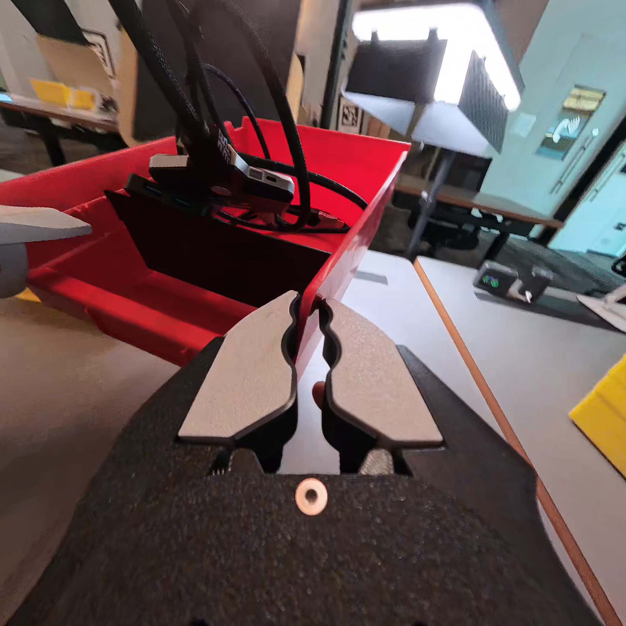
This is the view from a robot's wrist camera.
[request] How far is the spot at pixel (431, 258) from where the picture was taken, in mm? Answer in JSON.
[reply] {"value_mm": 2318}
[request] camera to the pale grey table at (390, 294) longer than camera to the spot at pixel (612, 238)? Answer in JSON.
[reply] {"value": false}
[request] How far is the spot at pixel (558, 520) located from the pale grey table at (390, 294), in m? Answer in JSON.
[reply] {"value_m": 0.396}
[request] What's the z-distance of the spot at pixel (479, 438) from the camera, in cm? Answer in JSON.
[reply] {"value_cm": 6.4}
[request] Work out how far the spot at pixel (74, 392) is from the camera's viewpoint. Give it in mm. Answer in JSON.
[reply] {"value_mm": 267}
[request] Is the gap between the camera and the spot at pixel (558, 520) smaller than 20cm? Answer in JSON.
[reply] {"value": false}
